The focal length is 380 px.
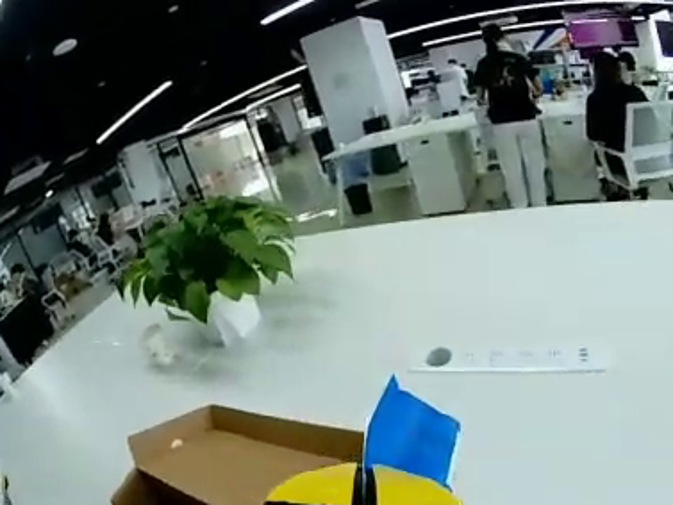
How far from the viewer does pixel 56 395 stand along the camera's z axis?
2.751 ft

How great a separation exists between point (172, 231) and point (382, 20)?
6283 mm

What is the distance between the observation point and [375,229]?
3.748 ft

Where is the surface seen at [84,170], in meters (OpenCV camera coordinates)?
(-4.432, -1.543, 5.485)

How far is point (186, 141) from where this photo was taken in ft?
18.683

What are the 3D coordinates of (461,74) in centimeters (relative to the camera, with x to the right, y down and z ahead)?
(180.4, -272.7, 501.2)

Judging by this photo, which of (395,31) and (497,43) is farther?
(395,31)

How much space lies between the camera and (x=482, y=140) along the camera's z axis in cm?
284.7

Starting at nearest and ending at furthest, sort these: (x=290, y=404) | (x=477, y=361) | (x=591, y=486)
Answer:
(x=591, y=486) < (x=477, y=361) < (x=290, y=404)

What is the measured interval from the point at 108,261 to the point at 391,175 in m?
4.426

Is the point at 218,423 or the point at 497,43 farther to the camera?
the point at 497,43

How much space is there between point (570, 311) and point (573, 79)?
5557 millimetres

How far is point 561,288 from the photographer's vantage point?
0.567 meters

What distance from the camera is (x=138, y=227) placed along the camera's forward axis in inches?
215.83

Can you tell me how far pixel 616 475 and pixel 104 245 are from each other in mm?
6379

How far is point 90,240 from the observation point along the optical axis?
5250 mm

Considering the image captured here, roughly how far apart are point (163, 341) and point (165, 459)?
0.431m

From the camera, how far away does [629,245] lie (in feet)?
1.974

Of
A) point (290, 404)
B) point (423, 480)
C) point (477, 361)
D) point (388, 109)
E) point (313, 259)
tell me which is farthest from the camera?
point (388, 109)

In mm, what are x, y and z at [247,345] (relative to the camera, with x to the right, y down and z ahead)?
(-187, 189, 751)

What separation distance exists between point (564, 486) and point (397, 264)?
2.091 ft

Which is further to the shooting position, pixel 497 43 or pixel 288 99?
pixel 288 99

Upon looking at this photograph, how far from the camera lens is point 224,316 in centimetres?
74.4
